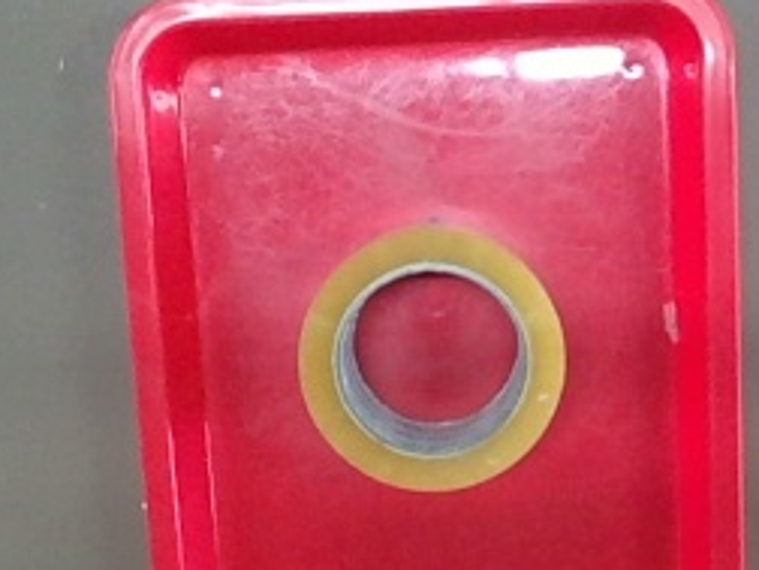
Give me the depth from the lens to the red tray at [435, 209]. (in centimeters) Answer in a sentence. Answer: From where the picture was taken, the red tray at [435, 209] is about 53.0 centimeters away.
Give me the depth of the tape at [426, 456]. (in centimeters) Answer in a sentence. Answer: From where the picture was taken, the tape at [426, 456] is about 49.3 centimeters away.
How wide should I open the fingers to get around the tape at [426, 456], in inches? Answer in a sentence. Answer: The real width of the tape at [426, 456] is roughly 4.4 inches.
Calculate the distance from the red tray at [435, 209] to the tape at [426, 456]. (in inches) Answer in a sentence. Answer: A string stretched from the red tray at [435, 209] to the tape at [426, 456] would measure 4.5 inches.
